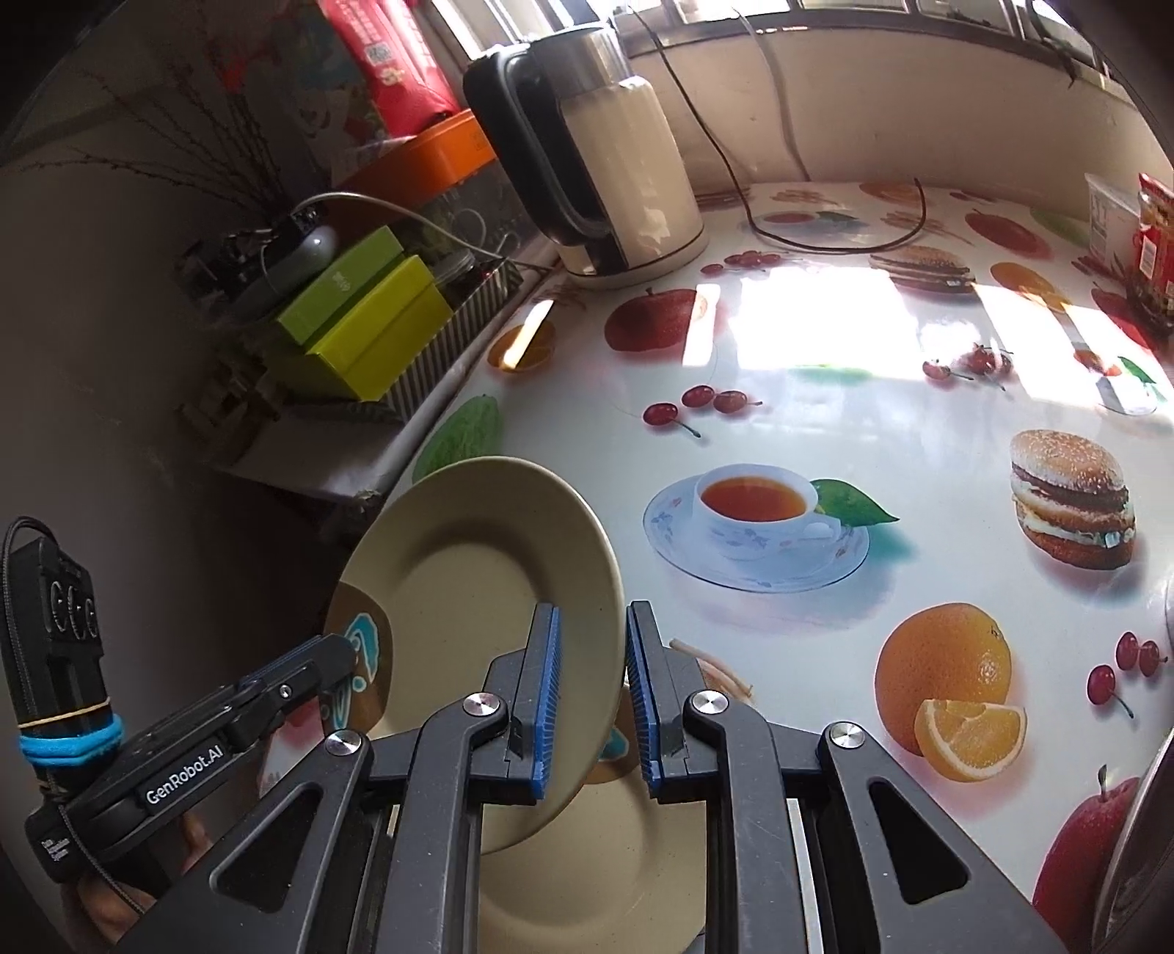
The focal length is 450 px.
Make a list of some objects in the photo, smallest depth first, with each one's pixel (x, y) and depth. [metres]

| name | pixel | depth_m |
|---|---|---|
| cream electric kettle | [585, 142] | 0.262 |
| green box | [354, 274] | 0.364 |
| green box | [360, 357] | 0.375 |
| striped storage basket | [406, 395] | 0.382 |

